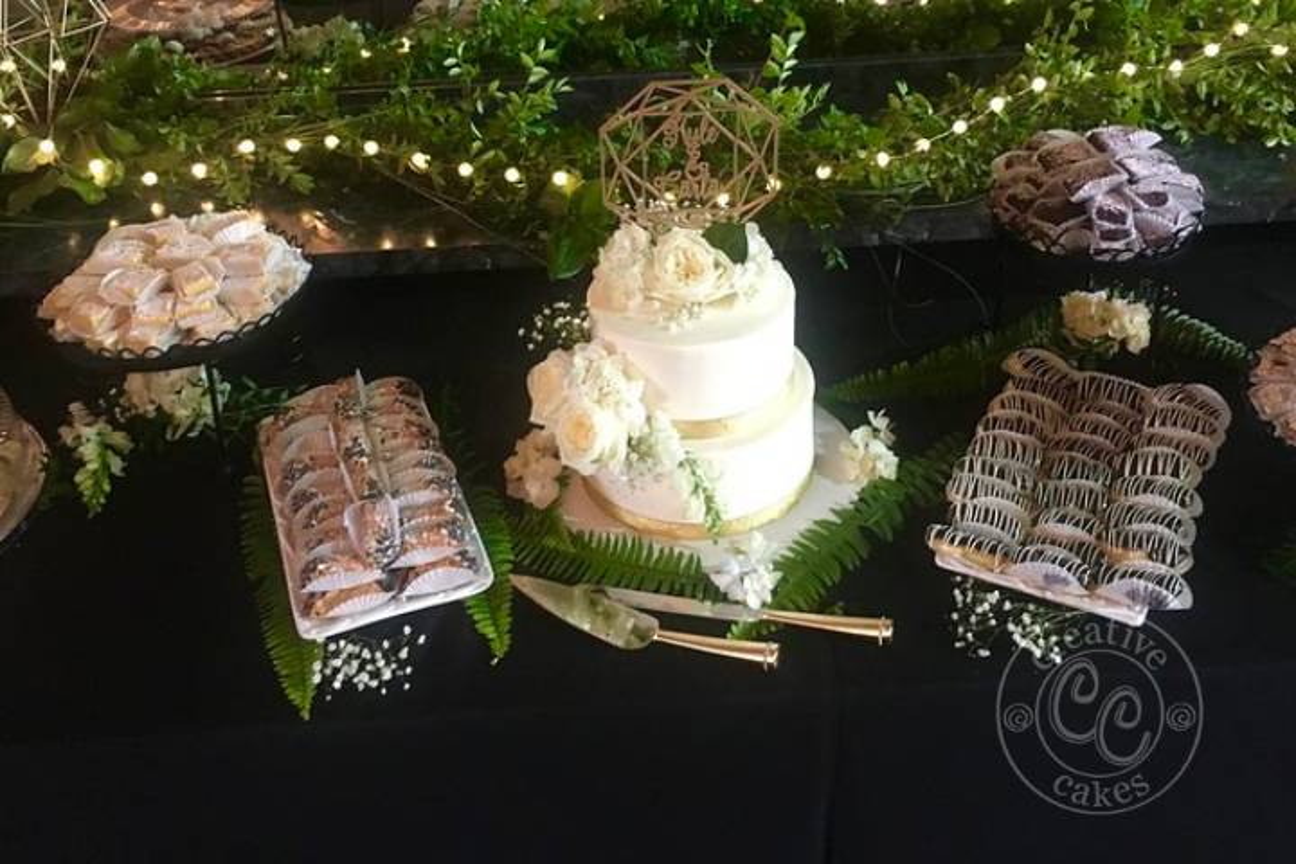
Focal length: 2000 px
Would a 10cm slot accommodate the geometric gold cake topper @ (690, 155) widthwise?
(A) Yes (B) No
B
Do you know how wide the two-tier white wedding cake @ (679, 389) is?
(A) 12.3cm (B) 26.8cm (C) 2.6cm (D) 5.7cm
B
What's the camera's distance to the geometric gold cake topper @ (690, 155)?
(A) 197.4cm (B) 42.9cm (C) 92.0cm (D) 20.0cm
A
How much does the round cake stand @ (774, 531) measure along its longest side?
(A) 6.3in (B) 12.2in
B
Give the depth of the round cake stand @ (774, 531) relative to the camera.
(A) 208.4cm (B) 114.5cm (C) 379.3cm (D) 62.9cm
A
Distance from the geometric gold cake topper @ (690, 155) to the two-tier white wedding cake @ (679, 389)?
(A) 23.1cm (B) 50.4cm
A
